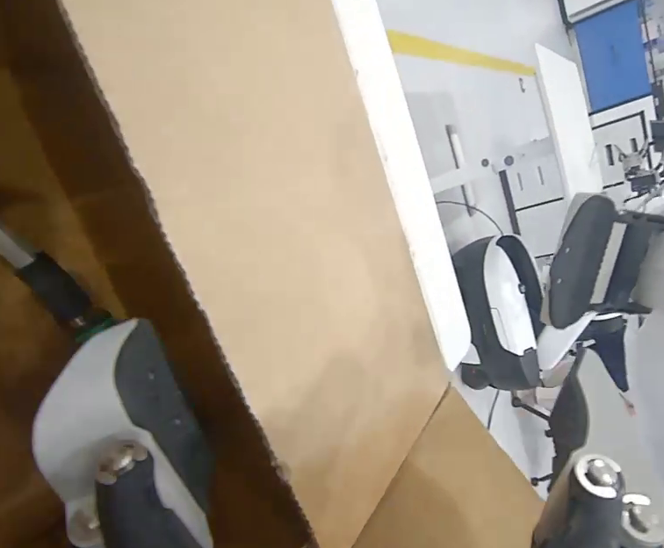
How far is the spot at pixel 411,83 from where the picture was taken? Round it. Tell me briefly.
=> Close to 2.2 metres.
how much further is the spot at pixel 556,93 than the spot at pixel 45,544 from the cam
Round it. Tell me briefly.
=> Something like 1.2 metres.
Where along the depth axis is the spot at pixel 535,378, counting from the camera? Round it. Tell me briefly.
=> Looks like 1.8 metres.
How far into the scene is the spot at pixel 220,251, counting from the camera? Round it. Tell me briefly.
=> About 0.1 metres from the camera.
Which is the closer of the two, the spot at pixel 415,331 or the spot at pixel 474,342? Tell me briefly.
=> The nearer one is the spot at pixel 415,331.
